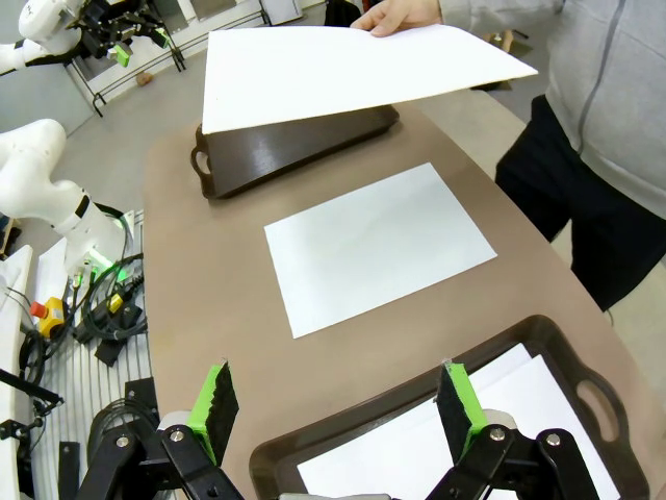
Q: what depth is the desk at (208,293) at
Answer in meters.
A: 0.557 meters.
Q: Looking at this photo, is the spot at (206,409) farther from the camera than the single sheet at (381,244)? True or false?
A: False.
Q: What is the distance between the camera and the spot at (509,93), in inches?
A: 80.8 inches.
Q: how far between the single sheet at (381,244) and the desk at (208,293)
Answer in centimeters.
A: 27.3 centimeters.
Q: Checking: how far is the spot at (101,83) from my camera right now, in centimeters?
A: 345.1 centimeters.
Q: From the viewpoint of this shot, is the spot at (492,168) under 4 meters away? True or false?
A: True.
